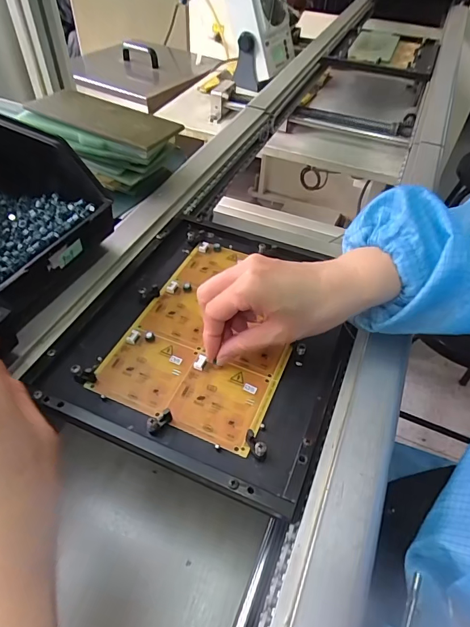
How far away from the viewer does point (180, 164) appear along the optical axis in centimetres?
57.1

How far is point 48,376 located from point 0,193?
253mm

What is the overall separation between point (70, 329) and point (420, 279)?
296mm

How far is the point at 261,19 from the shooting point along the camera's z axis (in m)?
0.959

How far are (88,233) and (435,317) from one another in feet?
1.045

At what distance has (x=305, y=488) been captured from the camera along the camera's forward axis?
0.916 feet

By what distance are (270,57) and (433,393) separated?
1031mm

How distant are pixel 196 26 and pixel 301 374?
1668mm

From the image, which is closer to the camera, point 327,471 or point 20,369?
point 327,471

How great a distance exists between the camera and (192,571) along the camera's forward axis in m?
0.339

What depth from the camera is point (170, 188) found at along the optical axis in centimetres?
52.5

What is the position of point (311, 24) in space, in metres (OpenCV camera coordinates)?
(0.269, -1.021, 1.438)

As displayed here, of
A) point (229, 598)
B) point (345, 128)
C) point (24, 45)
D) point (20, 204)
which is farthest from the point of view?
point (345, 128)

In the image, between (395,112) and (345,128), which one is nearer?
(345,128)

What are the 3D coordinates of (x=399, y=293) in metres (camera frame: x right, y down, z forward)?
(0.125, -0.015, 0.308)

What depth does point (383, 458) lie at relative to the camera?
0.285 m

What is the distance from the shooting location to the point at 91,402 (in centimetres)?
32.2

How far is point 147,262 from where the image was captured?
438mm

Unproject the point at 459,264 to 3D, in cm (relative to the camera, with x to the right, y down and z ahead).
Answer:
(15.7, -3.4, 28.4)

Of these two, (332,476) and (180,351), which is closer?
(332,476)

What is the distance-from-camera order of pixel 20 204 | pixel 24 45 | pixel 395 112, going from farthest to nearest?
pixel 395 112, pixel 24 45, pixel 20 204

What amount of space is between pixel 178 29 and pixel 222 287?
4.754 ft

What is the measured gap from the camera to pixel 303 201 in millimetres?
1746
